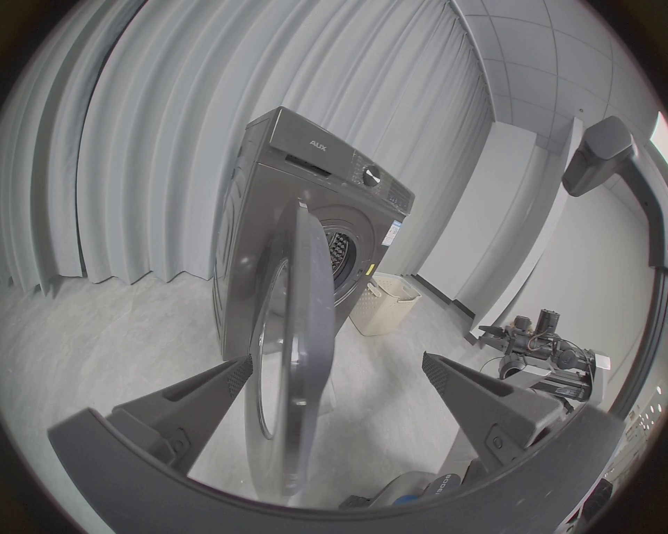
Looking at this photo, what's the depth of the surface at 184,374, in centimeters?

47.8

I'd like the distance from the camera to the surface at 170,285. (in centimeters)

76.6

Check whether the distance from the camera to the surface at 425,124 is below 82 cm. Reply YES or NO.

NO.

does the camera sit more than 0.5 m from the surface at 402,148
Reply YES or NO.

YES.

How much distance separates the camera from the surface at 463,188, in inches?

82.5

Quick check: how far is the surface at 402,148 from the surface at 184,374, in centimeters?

179.8

